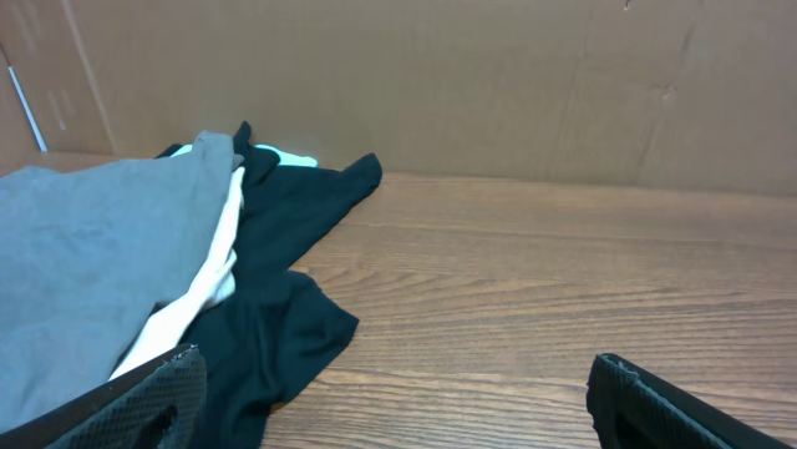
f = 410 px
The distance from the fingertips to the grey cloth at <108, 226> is 0.338 m.
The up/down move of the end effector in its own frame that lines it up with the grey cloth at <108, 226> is 0.074 m down.
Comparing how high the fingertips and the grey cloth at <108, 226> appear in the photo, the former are lower.
